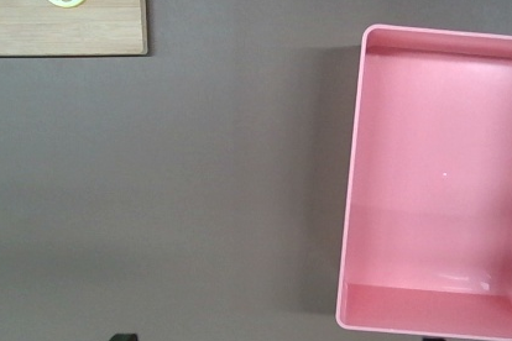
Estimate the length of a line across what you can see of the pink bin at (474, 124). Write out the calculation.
Real size ≈ 32.6 cm
Edges: (457, 336), (486, 35)
Size in pixels = √((486 - 457)² + (336 - 35)²) = 302 px
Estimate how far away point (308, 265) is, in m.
0.62
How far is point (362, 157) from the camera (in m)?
0.59
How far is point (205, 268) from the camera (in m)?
0.62
